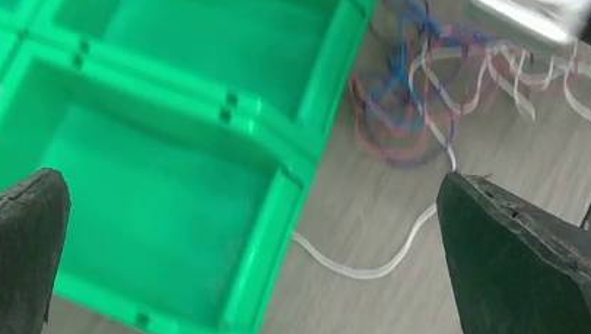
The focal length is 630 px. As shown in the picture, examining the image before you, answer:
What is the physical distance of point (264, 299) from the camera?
1.193ft

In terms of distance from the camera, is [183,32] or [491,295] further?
[183,32]

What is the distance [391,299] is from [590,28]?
0.745 ft

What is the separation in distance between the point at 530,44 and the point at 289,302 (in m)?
0.230

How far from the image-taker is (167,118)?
367mm

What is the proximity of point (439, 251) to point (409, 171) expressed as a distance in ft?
0.180

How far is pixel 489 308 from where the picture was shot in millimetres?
121

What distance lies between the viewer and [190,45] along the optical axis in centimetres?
42.9

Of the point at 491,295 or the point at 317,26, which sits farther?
the point at 317,26

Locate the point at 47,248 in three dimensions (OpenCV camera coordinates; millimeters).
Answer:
(-53, 17, 134)

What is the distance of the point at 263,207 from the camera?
366 mm

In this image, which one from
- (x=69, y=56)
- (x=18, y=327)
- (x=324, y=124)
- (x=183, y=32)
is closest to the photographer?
(x=18, y=327)

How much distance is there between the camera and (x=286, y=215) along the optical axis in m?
0.374

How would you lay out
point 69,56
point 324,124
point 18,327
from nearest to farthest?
point 18,327
point 69,56
point 324,124

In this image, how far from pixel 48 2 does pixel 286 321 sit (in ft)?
0.776

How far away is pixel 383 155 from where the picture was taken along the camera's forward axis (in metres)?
0.425

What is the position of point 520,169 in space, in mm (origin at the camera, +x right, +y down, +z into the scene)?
(150, 1, 429)

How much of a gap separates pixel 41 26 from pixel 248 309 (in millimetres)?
197

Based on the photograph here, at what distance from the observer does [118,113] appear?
39.3cm

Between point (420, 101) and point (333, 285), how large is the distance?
0.137 meters

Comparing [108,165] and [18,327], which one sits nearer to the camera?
[18,327]

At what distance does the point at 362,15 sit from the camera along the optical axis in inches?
15.96

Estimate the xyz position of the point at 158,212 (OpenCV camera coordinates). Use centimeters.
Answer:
(-8.7, 2.8, 40.2)
